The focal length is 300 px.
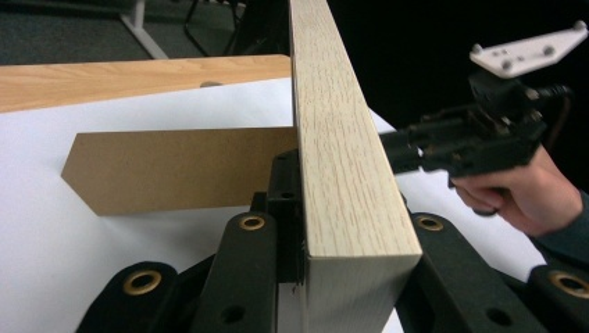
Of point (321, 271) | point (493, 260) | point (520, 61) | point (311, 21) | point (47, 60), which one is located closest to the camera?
point (321, 271)

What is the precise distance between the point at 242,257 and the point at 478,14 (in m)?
1.010

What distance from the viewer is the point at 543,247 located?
294mm

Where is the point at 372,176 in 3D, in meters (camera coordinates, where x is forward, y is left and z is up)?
(0.076, -0.020, -0.003)

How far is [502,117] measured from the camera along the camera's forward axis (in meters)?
0.240

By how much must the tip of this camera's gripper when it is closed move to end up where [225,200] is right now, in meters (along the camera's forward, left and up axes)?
(0.112, 0.061, -0.018)

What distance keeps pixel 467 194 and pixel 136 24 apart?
70.22 inches

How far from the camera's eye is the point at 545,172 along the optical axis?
0.250 meters

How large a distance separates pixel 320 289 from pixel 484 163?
0.770 ft

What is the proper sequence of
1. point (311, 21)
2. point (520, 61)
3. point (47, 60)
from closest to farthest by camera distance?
point (311, 21)
point (520, 61)
point (47, 60)

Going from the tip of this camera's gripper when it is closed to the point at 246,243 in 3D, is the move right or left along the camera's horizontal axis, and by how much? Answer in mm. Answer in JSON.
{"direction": "left", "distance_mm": 20}

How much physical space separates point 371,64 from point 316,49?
1.050 meters

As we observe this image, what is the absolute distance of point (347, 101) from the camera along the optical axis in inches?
3.98

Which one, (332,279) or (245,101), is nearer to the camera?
(332,279)

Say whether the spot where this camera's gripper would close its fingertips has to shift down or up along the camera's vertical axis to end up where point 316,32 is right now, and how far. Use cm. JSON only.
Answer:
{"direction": "up", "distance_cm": 8.4}

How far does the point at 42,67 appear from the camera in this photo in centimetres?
33.4

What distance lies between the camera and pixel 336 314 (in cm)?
7.5

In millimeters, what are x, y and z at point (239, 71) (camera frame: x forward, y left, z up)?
(507, 93, 161)

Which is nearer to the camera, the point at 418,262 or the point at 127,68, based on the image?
the point at 418,262

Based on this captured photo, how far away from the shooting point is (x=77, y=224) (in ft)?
0.701

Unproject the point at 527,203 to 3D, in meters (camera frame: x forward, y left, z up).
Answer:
(0.265, -0.206, -0.032)

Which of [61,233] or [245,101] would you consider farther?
[245,101]

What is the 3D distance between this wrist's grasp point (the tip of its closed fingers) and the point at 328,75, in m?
0.045

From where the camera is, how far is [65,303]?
0.179 metres

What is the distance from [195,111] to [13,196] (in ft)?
0.617

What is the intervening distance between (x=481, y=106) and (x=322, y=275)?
10.32 inches

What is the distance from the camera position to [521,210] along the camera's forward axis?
0.909 feet
